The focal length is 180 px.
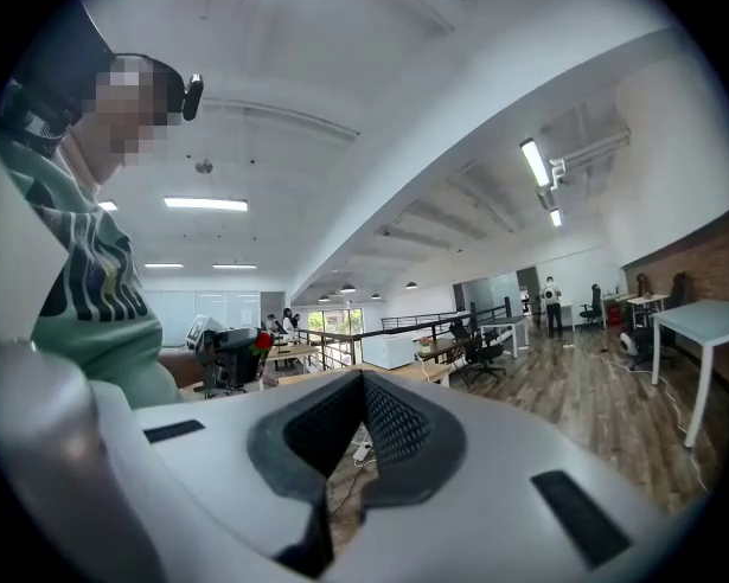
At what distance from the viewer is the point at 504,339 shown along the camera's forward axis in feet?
14.09

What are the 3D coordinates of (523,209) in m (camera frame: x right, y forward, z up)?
(4.136, 3.495, 2.108)

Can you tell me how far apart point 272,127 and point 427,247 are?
6225mm

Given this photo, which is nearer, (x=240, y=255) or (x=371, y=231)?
(x=371, y=231)

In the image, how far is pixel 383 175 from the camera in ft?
4.70

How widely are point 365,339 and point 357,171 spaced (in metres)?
1.91

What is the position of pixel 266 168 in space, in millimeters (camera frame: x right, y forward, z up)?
(-1622, 2374, 2005)

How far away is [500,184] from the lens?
2.75m

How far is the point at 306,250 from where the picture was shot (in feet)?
13.34

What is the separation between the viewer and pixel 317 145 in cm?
209.6

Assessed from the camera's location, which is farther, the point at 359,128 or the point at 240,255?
the point at 240,255

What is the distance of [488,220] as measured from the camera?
4.48 m

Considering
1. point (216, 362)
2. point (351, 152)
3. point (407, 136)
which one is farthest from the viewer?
point (351, 152)

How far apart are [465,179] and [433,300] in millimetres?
5325

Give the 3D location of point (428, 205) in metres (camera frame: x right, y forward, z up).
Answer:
(1.533, 3.899, 2.049)

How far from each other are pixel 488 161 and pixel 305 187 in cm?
330.6

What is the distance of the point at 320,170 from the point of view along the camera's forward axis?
260.8 cm

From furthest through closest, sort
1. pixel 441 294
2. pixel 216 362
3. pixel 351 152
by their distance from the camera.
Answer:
pixel 441 294
pixel 351 152
pixel 216 362

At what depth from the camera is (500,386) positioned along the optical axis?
6.579 feet

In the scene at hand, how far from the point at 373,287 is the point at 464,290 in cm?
391.1

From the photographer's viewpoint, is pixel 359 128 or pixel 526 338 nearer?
pixel 359 128

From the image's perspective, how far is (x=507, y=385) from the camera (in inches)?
77.67

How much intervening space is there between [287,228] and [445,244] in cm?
558.5
